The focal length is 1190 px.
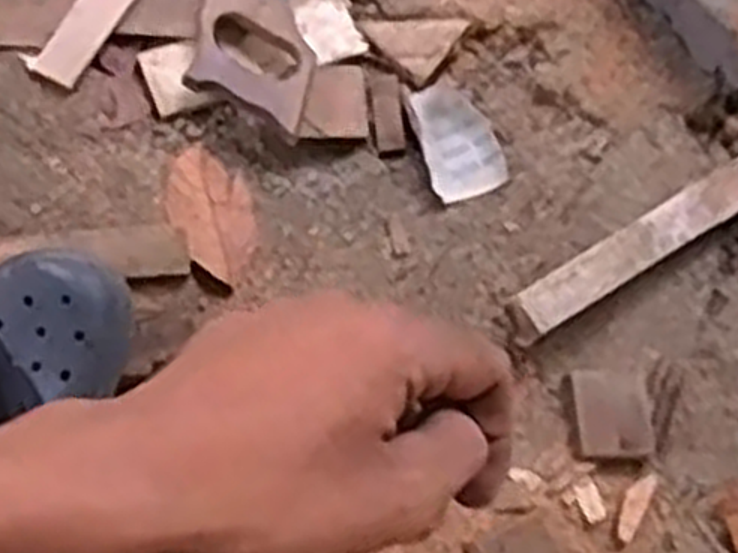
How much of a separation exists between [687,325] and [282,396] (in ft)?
2.138

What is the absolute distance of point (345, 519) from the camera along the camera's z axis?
0.324 m

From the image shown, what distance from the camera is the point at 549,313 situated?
85.5cm

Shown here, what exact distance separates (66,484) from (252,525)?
50mm

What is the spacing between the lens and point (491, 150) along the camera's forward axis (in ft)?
3.122

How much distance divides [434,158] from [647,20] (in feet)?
0.734

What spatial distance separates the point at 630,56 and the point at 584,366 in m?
0.270

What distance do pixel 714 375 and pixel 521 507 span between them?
18.5 centimetres

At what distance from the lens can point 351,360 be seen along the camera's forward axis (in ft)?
1.098

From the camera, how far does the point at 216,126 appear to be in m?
0.926

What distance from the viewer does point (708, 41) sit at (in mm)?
991

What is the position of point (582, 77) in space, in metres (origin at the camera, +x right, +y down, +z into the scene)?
(0.169, -0.162, 0.982)

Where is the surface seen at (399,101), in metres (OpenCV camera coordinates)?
(0.022, -0.141, 0.958)

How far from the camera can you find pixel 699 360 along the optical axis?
36.08 inches

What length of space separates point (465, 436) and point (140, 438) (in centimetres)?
9.7

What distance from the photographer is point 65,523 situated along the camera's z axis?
11.85 inches

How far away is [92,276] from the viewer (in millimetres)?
739

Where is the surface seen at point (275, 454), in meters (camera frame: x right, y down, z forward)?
(-0.026, 0.046, 0.319)
